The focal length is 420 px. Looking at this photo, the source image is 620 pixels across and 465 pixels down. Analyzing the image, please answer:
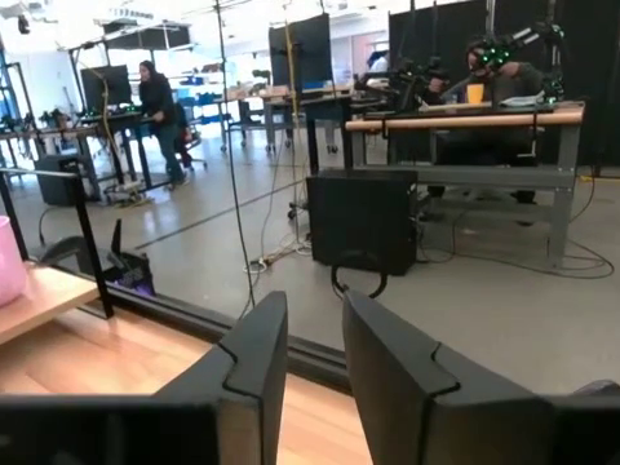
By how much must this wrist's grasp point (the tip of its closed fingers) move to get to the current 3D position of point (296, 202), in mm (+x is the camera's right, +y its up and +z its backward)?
(-131, 287, -3588)

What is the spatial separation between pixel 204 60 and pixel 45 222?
2695 millimetres

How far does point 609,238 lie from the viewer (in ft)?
9.576

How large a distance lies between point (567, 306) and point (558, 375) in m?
0.586

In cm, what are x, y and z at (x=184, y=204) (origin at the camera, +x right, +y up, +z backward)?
(-128.0, 28.1, -415.4)

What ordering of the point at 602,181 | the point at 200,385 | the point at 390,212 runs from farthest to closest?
the point at 602,181 > the point at 390,212 > the point at 200,385

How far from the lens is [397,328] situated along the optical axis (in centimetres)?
8.2

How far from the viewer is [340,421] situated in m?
0.318

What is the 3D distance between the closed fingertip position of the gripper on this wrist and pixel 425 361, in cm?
4.4

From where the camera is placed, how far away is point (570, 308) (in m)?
2.155

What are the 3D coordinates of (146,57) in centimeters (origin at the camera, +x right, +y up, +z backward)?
(-194.8, 208.3, -484.0)

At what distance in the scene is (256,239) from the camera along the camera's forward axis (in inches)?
128.46

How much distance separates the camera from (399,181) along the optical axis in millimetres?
2335

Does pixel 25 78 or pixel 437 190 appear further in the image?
pixel 25 78

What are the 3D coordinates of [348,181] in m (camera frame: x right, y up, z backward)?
(0.214, 0.295, -2.448)

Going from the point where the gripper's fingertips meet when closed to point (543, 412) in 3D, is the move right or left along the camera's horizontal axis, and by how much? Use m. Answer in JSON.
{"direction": "right", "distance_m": 0.018}

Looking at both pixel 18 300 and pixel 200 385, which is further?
pixel 18 300

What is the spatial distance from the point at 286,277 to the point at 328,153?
2.192 meters

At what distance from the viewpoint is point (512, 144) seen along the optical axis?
2.347 m

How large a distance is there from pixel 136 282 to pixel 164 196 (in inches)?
137.16

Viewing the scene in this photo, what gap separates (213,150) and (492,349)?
4.416 metres

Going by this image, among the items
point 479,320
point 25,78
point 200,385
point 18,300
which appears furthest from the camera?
point 25,78

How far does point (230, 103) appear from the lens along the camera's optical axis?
511.2 centimetres

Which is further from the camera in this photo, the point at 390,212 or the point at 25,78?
the point at 25,78

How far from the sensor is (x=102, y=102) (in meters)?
4.100

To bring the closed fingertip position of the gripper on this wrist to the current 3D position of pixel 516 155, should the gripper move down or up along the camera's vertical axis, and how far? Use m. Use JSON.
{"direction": "up", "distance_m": 0.441}

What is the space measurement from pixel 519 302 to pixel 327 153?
2752mm
